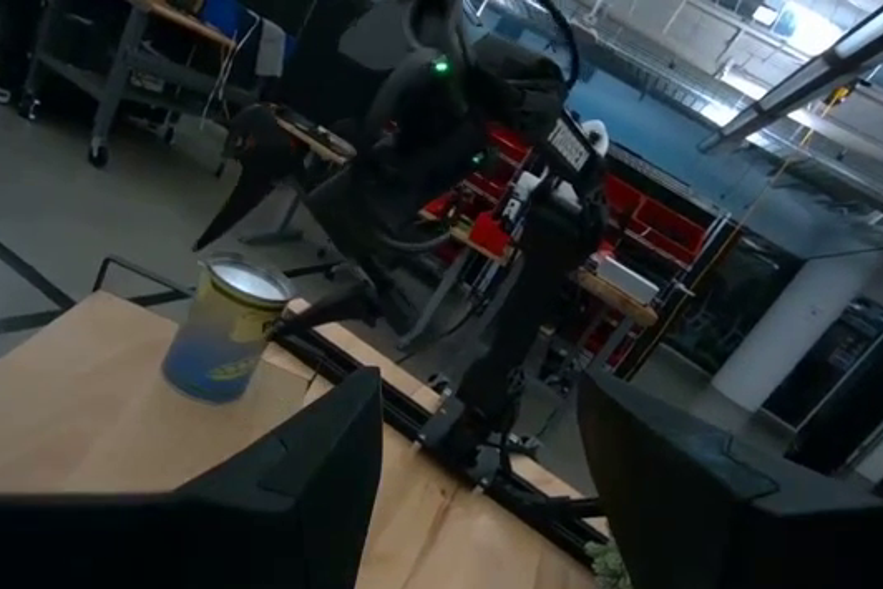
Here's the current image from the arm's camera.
- Would you mind estimating how wide the blue-grey-topped can is?
- About 6.0 centimetres
- how long is the blue-grey-topped can
- About 10.8 centimetres
- What is the distance between the camera and the blue-grey-topped can?
- About 38.6 centimetres
